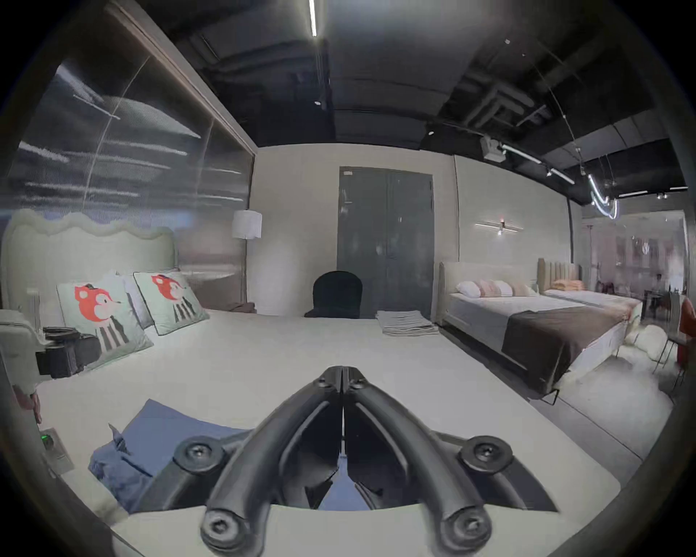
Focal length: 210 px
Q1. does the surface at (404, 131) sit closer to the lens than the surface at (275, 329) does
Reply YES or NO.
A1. NO

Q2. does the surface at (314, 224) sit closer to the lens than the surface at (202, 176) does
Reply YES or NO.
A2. NO

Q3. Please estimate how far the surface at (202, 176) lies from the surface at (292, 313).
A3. ~2.10 meters

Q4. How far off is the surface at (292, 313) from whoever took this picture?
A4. ~2.84 meters

